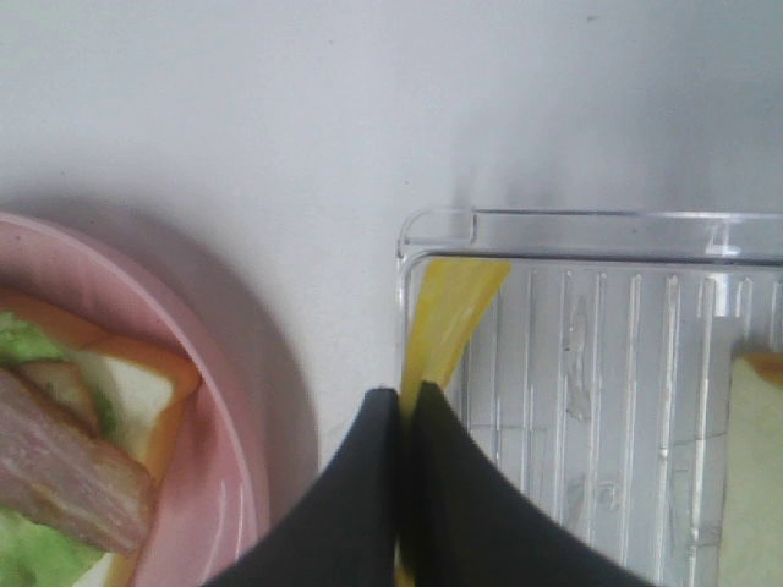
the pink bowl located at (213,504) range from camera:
0.231 m
